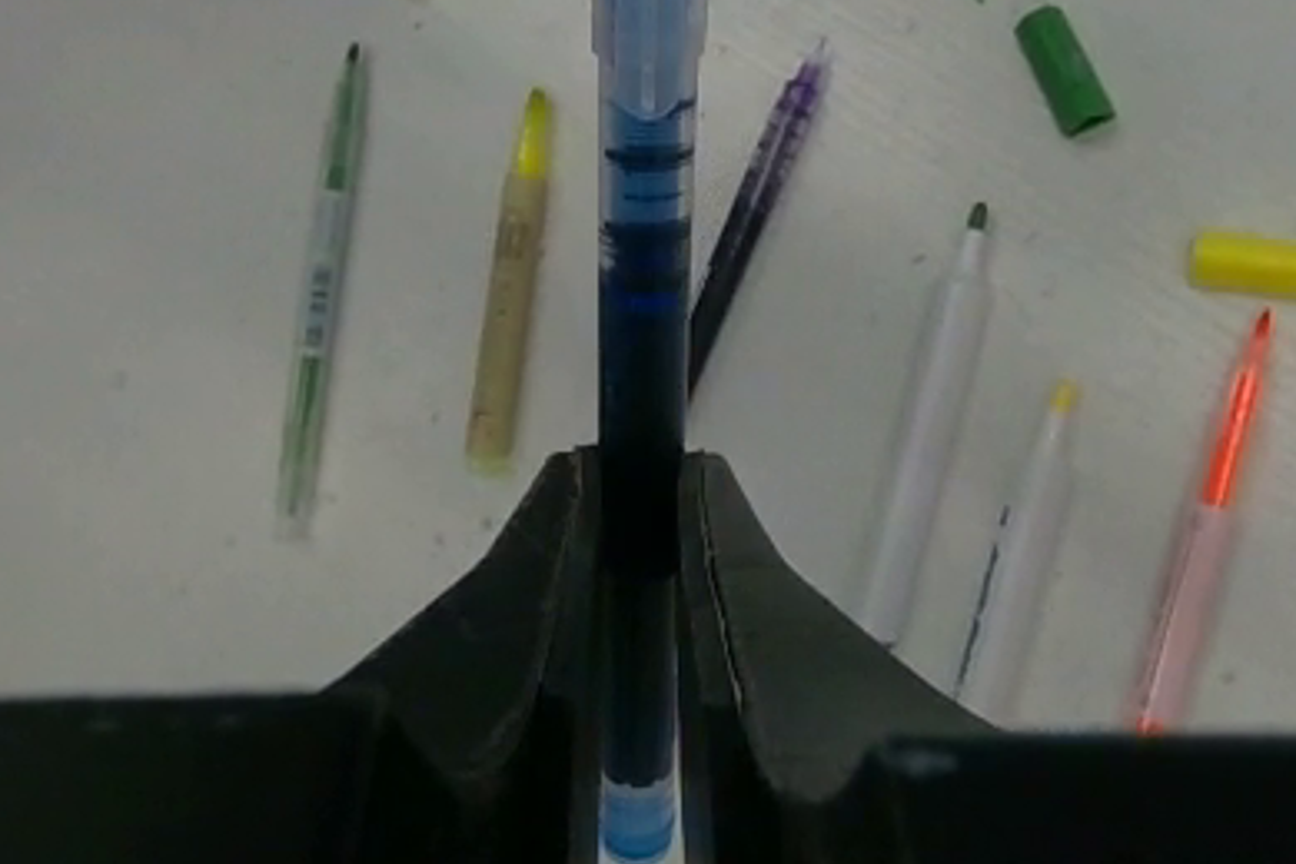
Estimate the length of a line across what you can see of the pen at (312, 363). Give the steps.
True size ≈ 14.5 cm
Edge pixels: (289, 538), (355, 44)
Size in the image = √((355 - 289)² + (538 - 44)²) = 498 px
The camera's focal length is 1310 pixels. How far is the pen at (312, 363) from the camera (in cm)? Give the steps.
Depth = focal length × true size / size in the image = 1310 × 14.5 / 498 = 38.1 cm
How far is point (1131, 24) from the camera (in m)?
0.312
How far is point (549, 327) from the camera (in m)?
0.354
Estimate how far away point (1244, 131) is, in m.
0.299
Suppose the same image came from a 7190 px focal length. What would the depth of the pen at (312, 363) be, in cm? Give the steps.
Depth = focal length × true size / size in the image = 7190 × 14.5 / 498 = 209.3 cm
